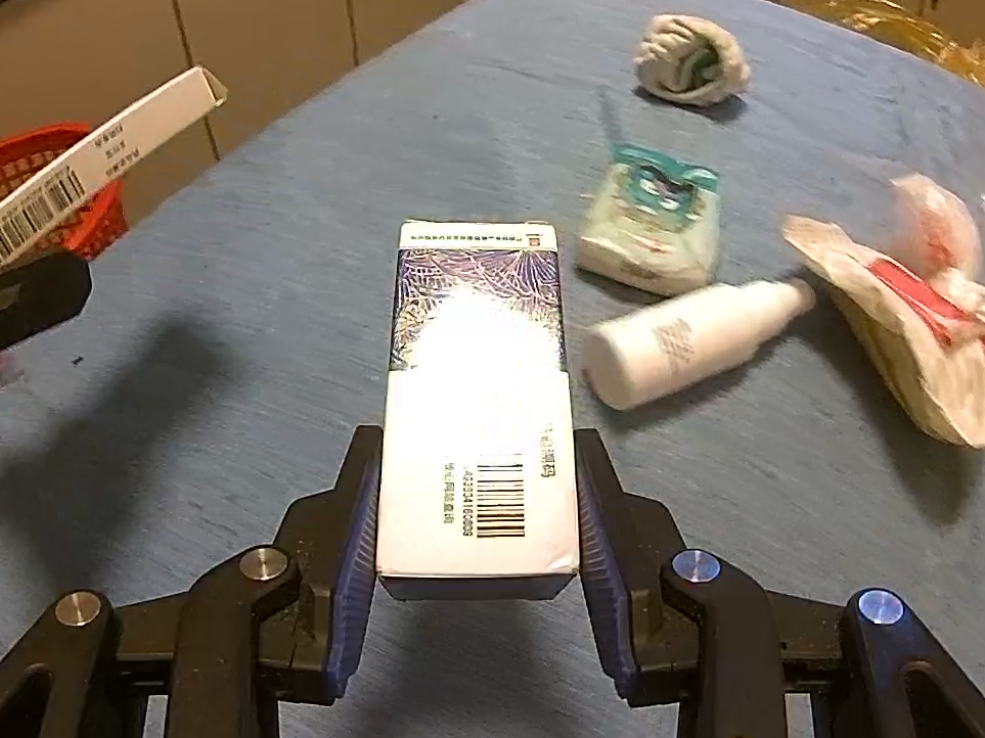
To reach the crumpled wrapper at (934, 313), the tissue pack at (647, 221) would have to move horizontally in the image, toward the right.
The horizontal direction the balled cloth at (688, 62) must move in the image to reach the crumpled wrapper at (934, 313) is right.
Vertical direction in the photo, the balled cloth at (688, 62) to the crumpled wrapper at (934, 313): down.
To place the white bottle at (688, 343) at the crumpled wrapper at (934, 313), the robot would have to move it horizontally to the right in the image.
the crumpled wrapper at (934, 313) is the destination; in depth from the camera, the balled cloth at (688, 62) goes closer
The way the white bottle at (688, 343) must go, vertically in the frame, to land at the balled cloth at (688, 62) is up.
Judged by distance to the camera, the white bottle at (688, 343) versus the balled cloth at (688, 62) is closer.
